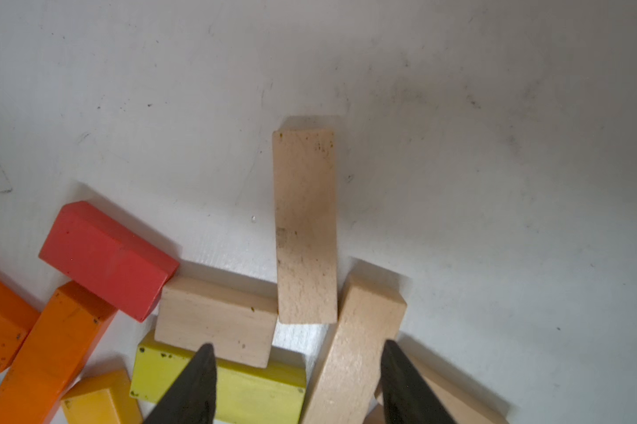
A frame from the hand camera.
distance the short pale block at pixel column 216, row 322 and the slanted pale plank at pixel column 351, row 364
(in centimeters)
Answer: Straight line: 7.4cm.
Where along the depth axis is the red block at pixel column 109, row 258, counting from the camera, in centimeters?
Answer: 14.7cm, roughly.
